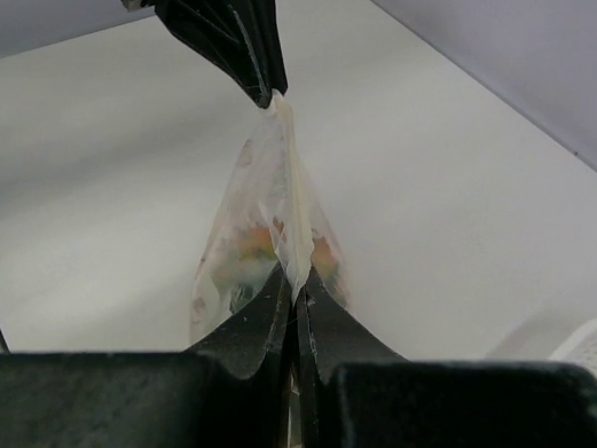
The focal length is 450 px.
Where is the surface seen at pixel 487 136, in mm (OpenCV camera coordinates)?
(268, -124, 626)

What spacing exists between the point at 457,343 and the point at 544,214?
0.227 meters

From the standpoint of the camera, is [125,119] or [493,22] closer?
[125,119]

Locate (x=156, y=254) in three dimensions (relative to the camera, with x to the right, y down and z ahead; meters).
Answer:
(-0.147, 0.032, 0.467)

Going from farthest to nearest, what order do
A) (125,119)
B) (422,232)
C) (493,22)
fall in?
(493,22) > (125,119) > (422,232)

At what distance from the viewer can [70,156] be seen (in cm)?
52.6

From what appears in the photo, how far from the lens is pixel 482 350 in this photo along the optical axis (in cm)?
44.7

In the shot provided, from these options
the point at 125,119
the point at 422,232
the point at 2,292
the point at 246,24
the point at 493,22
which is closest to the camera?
the point at 246,24

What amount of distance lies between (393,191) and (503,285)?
0.164m

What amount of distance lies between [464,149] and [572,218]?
16.0 cm

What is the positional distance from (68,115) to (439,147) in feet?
1.590

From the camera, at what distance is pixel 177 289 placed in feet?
1.473

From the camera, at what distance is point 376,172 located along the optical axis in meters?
0.565

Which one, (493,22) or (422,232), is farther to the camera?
(493,22)

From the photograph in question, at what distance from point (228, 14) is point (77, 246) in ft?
1.049

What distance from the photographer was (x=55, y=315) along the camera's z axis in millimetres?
421

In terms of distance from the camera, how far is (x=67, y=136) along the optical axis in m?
0.542

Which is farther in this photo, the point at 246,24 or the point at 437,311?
the point at 437,311

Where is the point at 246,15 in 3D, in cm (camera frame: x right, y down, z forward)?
(-2.8, -11.3, 23.8)

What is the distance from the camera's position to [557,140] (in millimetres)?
648

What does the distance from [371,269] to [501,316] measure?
143mm

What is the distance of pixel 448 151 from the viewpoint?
0.601m

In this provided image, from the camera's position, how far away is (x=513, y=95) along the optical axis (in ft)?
2.224
